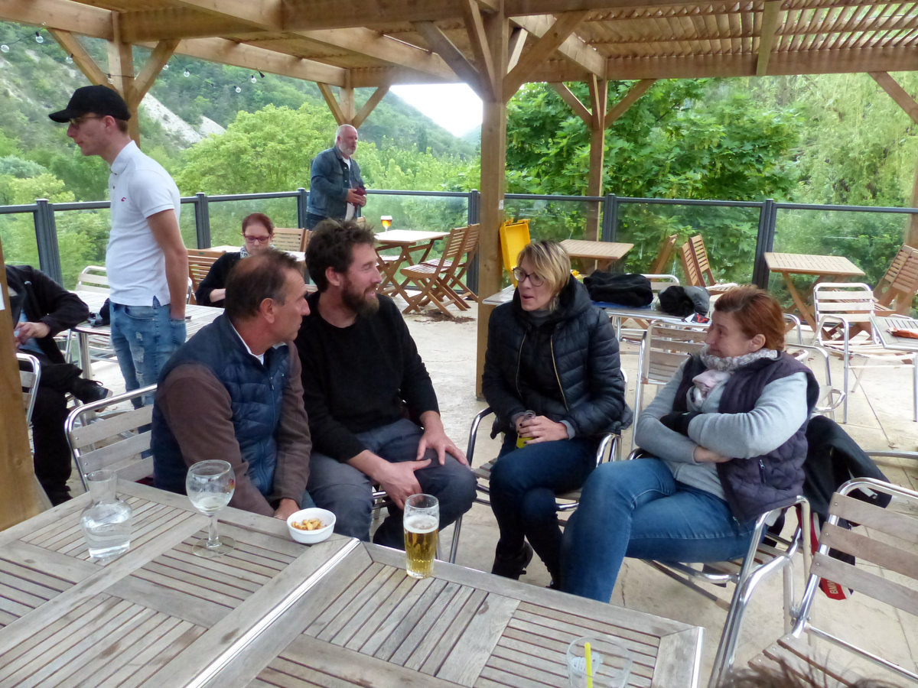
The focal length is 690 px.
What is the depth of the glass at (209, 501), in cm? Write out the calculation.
Opposite edges: (210, 460), (210, 557)
True size ≈ 19.8 cm
Size in the image = 557 − 460 = 97 px
Depth = focal length × true size / size in the image = 690 × 19.8 / 97 = 140.8 cm
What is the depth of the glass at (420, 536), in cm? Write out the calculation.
Opposite edges: (420, 493), (420, 578)
True size ≈ 16.4 cm
Size in the image = 578 − 493 = 85 px
Depth = focal length × true size / size in the image = 690 × 16.4 / 85 = 133.1 cm
